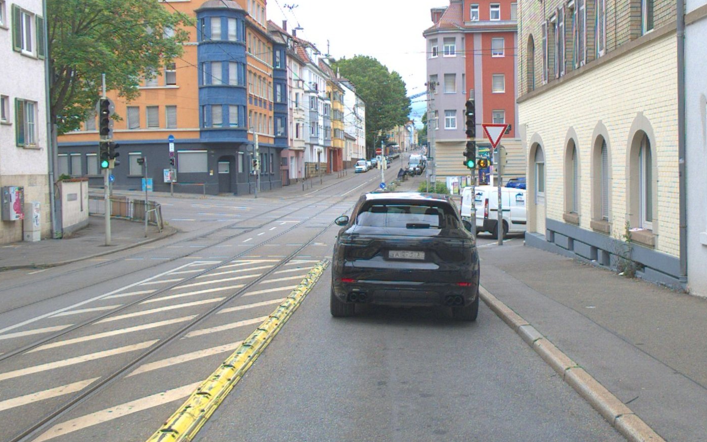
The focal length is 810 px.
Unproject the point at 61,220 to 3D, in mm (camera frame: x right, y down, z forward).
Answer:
(-11003, -36, 31518)

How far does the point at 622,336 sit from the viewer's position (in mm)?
8890

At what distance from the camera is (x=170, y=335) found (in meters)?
9.56

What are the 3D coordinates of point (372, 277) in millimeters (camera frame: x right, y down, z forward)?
(237, 661, 9977)

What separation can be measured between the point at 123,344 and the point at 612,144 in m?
10.6

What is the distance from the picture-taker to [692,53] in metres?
11.6

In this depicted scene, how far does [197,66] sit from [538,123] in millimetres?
47904

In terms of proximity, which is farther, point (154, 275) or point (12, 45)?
point (12, 45)

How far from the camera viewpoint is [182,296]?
13304 mm

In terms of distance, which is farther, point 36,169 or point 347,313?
point 36,169

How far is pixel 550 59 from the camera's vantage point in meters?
21.6

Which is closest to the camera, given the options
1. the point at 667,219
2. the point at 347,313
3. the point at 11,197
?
the point at 347,313

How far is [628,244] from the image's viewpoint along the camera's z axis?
14.6 meters

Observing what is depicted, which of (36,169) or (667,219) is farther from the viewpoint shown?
(36,169)

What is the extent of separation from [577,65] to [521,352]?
12.0m

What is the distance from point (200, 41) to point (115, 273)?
169 ft

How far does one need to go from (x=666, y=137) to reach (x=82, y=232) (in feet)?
83.8

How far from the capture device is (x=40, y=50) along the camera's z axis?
29.0 meters

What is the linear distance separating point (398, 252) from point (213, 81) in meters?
58.4

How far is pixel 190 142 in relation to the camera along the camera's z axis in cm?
6727

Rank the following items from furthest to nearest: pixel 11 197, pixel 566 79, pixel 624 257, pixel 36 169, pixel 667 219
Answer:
1. pixel 36 169
2. pixel 11 197
3. pixel 566 79
4. pixel 624 257
5. pixel 667 219

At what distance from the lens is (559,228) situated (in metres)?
20.7

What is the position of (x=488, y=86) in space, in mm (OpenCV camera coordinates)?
(12990, -12331, 77355)
